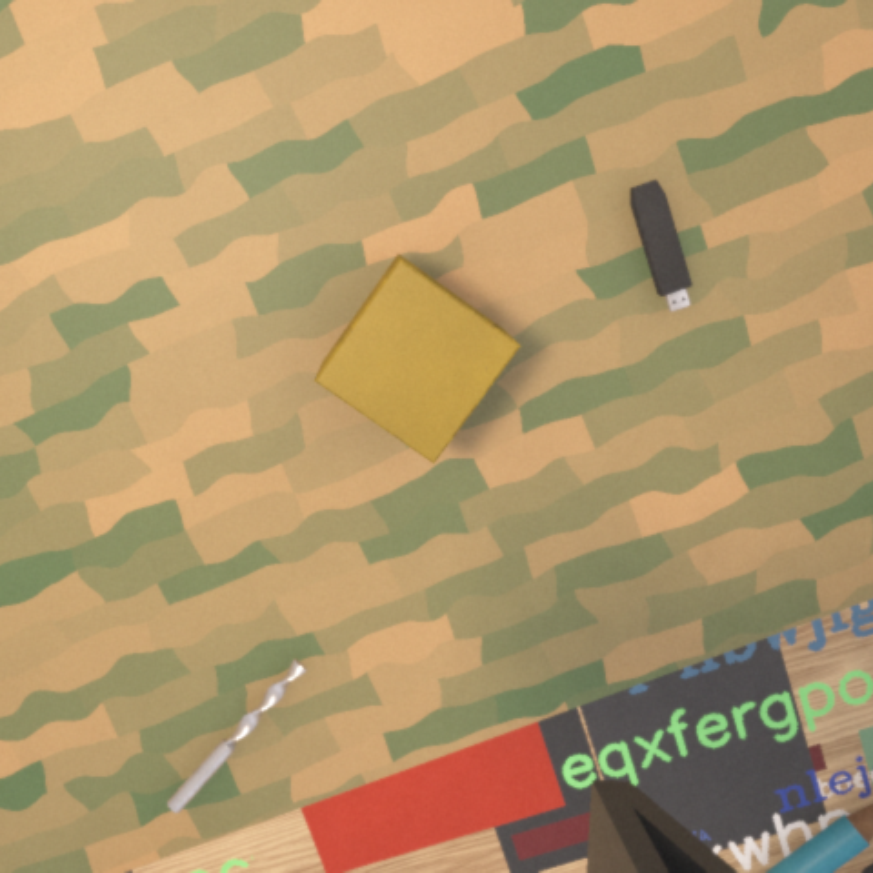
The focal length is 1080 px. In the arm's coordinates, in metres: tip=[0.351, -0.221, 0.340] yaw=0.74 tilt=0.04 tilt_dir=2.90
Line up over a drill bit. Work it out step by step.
Drill bit: at (230, 742)
Spot straight below the gripper: (355, 393)
Gap right in the picture ≈ -0.051 m
Gap up in the picture ≈ -0.145 m
Picture right, in the arm's axes = (cos(yaw), sin(yaw)) = (cos(0.74), sin(0.74)) = (0.738, 0.674)
Picture up, in the arm's axes = (-sin(yaw), cos(yaw)) = (-0.674, 0.738)
Move = gap right × picture right + gap up × picture up = -0.051 × (0.738, 0.674) + (-0.145) × (-0.674, 0.738) = (0.060, -0.141) m
New position = tip + move = (0.351, -0.221) + (0.060, -0.141) = (0.411, -0.362) m
Distance to move = √(0.060² + (-0.141)²) = 0.153 m
Lined up before the move (within 0.02 m)? 0.153 ≥ 0.02, so no
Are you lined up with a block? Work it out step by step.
Block: at (417, 359)
Spot straight below the gripper: (355, 393)
Gap right in the picture ≈ 0.023 m
Gap up in the picture ≈ 0.019 m
Picture right, in the arm's axes = (cos(yaw), sin(yaw)) = (cos(0.74), sin(0.74)) = (0.738, 0.674)
Picture up, in the arm's axes = (-sin(yaw), cos(yaw)) = (-0.674, 0.738)
Move = gap right × picture right + gap up × picture up = 0.023 × (0.738, 0.674) + 0.019 × (-0.674, 0.738) = (0.004, 0.030) m
New position = tip + move = (0.351, -0.221) + (0.004, 0.030) = (0.355, -0.191) m
Distance to move = √(0.004² + 0.030²) = 0.030 m
Lined up (within 0.02 m)? 0.030 ≥ 0.02, so no
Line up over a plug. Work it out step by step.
Plug: at (661, 244)
Spot straight below the gripper: (355, 393)
Gap right in the picture ≈ 0.114 m
Gap up in the picture ≈ 0.057 m
Picture right, in the arm's axes = (cos(yaw), sin(yaw)) = (cos(0.74), sin(0.74)) = (0.738, 0.674)
Picture up, in the arm's axes = (-sin(yaw), cos(yaw)) = (-0.674, 0.738)
Move = gap right × picture right + gap up × picture up = 0.114 × (0.738, 0.674) + 0.057 × (-0.674, 0.738) = (0.046, 0.119) m
New position = tip + move = (0.351, -0.221) + (0.046, 0.119) = (0.397, -0.102) m
Distance to move = √(0.046² + 0.119²) = 0.128 m
Lined up before the move (within 0.02 m)? 0.128 ≥ 0.02, so no
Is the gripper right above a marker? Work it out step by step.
Marker: at (842, 837)
Spot straight below the gripper: (355, 393)
Gap right in the picture ≈ 0.200 m
Gap up in the picture ≈ -0.181 m
Picture right, in the arm's axes = (cos(yaw), sin(yaw)) = (cos(0.74), sin(0.74)) = (0.738, 0.674)
Picture up, in the arm's axes = (-sin(yaw), cos(yaw)) = (-0.674, 0.738)
Move = gap right × picture right + gap up × picture up = 0.200 × (0.738, 0.674) + (-0.181) × (-0.674, 0.738) = (0.270, 0.001) m
New position = tip + move = (0.351, -0.221) + (0.270, 0.001) = (0.621, -0.220) m
Distance to move = √(0.270² + 0.001²) = 0.270 m
Lined up (within 0.02 m)? 0.270 ≥ 0.02, so no
